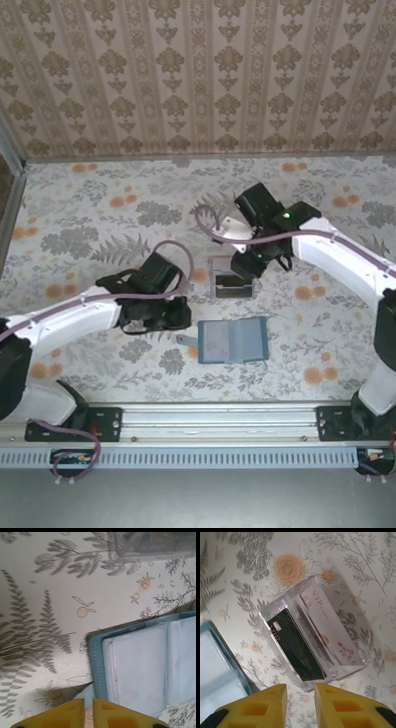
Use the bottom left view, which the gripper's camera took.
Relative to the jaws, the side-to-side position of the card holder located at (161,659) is 7 centimeters to the right.
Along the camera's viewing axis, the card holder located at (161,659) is 17 centimeters out.
